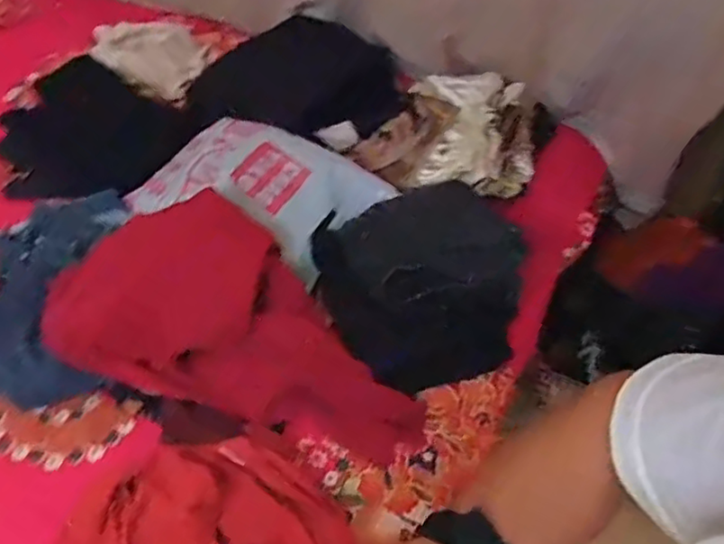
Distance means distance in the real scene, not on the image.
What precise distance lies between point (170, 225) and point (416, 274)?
39.0cm

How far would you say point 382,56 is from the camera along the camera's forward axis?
126.3cm

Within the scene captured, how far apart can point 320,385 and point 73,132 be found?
65.8 cm

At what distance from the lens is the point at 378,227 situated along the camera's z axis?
3.233ft

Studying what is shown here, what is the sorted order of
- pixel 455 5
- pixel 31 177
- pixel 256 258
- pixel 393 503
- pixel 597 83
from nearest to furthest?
pixel 393 503, pixel 256 258, pixel 31 177, pixel 455 5, pixel 597 83

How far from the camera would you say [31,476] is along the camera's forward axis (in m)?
0.795

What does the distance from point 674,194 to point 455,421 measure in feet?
2.636

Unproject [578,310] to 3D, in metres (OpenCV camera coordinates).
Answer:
(0.499, 0.088, 1.460)

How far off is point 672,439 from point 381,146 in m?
0.885

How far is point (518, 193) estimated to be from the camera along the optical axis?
1093mm

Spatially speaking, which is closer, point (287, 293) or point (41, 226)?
point (287, 293)

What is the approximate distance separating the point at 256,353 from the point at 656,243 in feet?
3.223

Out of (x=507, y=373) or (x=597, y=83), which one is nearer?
(x=507, y=373)

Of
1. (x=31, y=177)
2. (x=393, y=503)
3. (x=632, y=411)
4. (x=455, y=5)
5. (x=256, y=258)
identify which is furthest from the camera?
(x=455, y=5)

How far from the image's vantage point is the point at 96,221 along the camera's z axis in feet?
3.290

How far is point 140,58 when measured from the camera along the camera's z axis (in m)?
1.300

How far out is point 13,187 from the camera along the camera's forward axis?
3.508 ft

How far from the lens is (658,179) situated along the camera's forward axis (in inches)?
51.43

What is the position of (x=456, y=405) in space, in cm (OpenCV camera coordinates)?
(13.2, 18.7, 88.9)

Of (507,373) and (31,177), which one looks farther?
(31,177)

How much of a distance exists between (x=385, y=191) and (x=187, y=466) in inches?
19.49

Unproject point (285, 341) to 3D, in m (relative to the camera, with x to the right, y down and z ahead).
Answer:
(-0.106, 0.097, 0.882)

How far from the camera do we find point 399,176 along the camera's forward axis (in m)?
1.152
